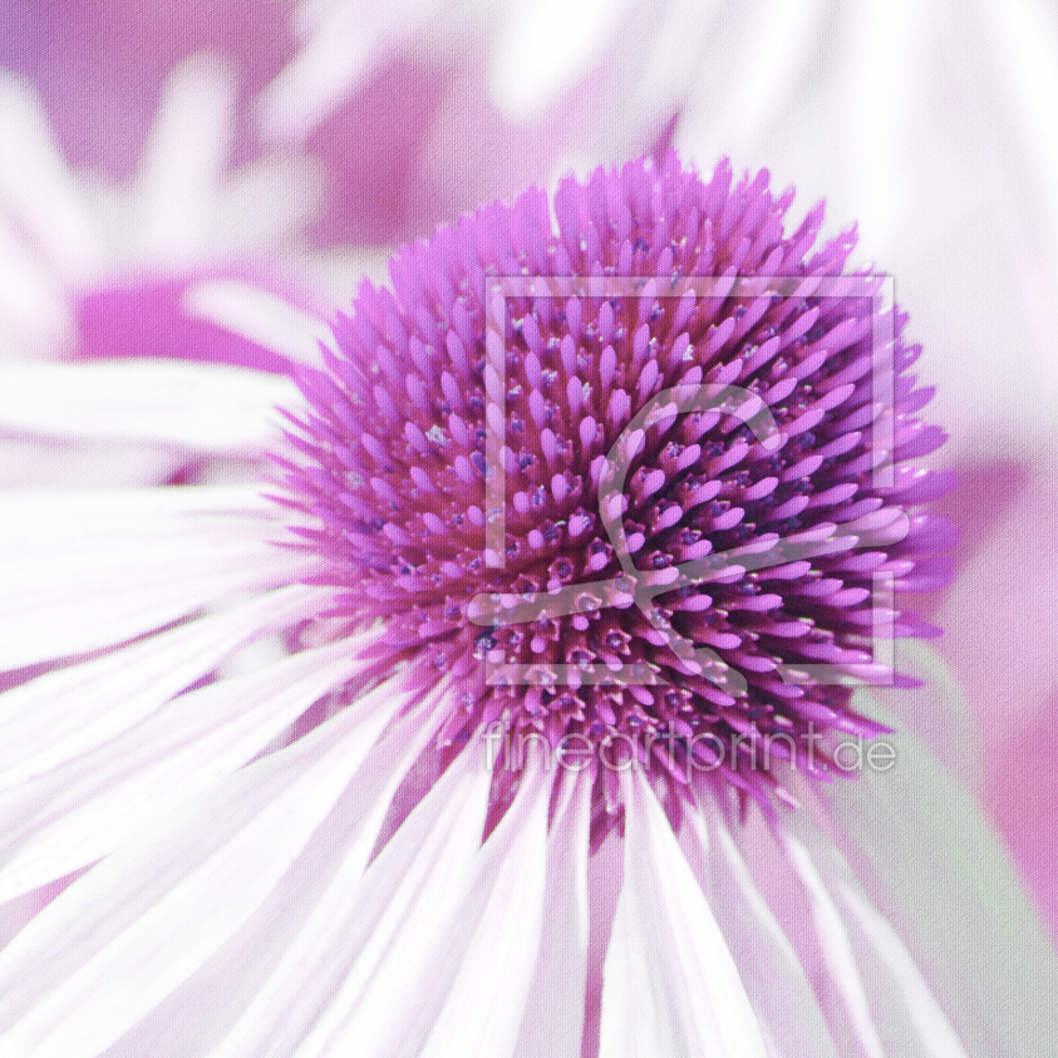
depth of the white petal @ (281, 921): 8.2 centimetres.
